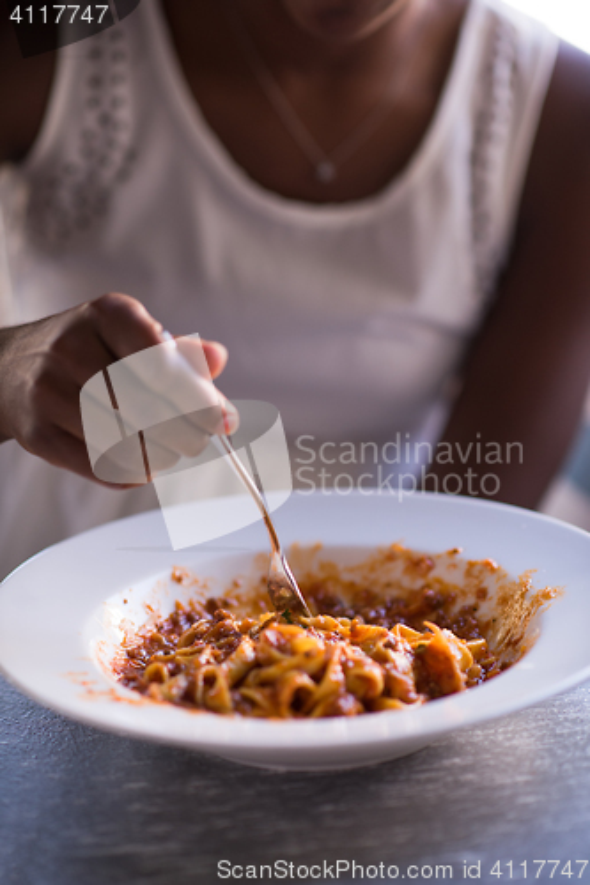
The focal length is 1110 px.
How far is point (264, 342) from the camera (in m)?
0.781
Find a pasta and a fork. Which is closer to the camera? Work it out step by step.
Pasta: pixel (310, 655), depth: about 44.7 cm
Fork: pixel (279, 561), depth: about 55.5 cm
Comparison: 44.7 < 55.5
Answer: pasta
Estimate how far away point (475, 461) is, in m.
0.817
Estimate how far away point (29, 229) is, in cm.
75.1
